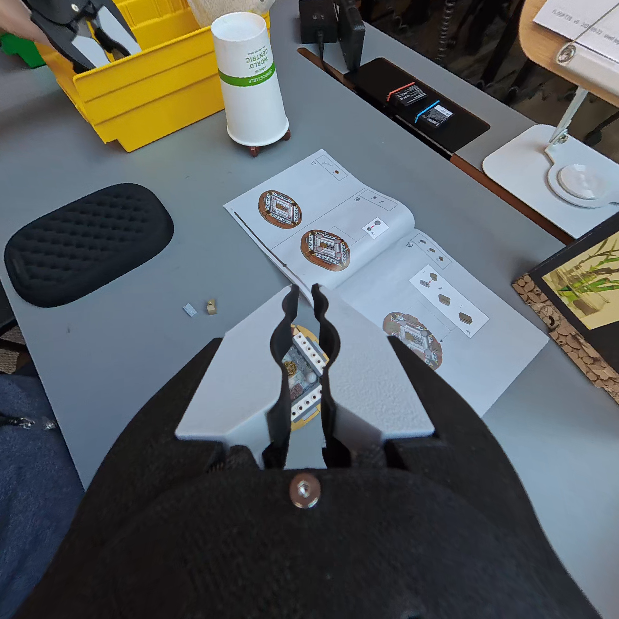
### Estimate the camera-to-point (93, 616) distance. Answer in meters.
0.037

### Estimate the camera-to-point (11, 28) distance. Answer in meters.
0.317

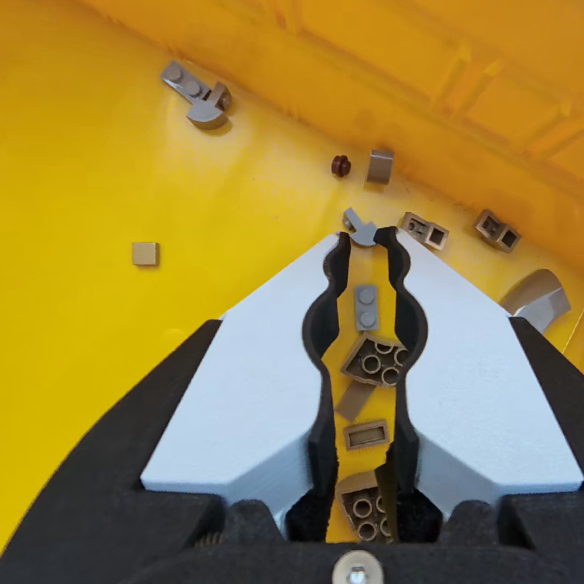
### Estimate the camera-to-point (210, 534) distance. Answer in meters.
0.066

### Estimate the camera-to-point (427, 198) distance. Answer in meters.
0.153

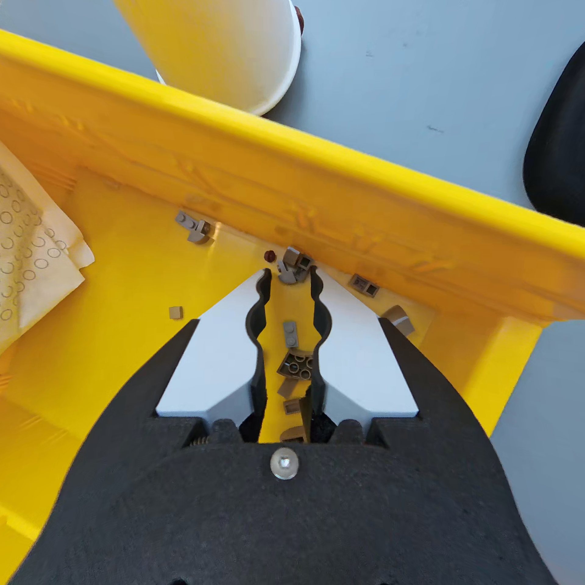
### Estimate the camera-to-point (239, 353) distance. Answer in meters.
0.080

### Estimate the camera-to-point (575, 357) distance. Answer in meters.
0.142

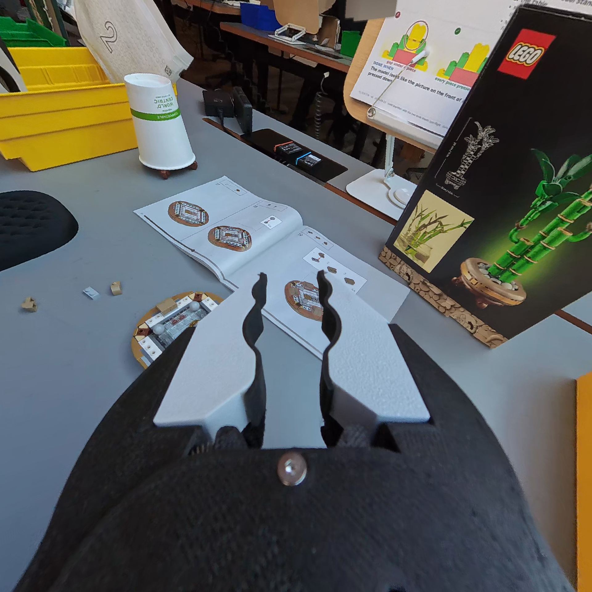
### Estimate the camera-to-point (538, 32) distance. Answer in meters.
0.187

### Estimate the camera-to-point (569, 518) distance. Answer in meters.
0.214

